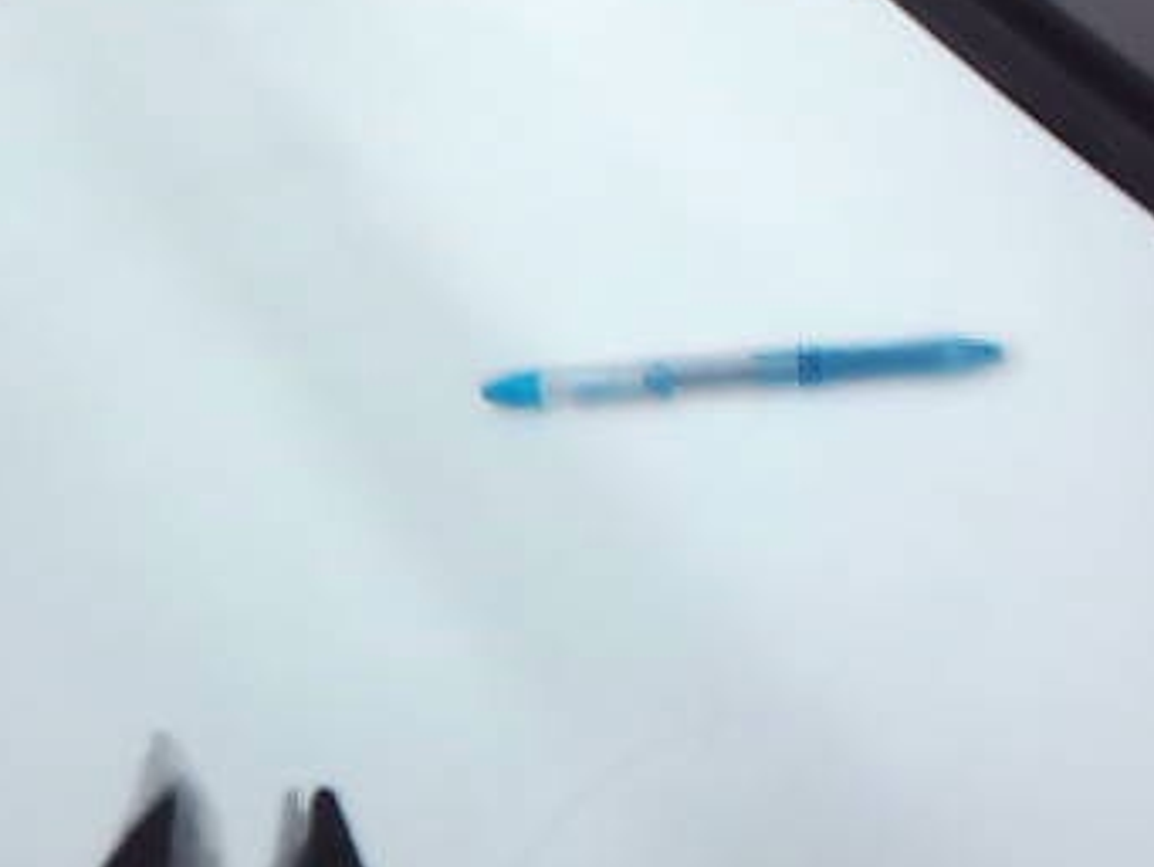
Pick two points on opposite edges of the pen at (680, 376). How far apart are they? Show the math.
Real span ≈ 13.9 cm
Endpoints: (482, 393), (1001, 349)
Span in the image = √((1001 − 482)² + (393 − 349)²) = 521 px
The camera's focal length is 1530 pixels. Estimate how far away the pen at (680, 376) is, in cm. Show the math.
Depth = focal length × real span / span in the image = 1530 × 13.9 / 521 = 40.8 cm
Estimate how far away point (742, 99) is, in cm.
45.3
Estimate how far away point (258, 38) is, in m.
0.502
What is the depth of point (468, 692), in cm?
40.0
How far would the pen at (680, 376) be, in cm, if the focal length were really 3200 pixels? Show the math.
Depth = focal length × real span / span in the image = 3200 × 13.9 / 521 = 85.4 cm
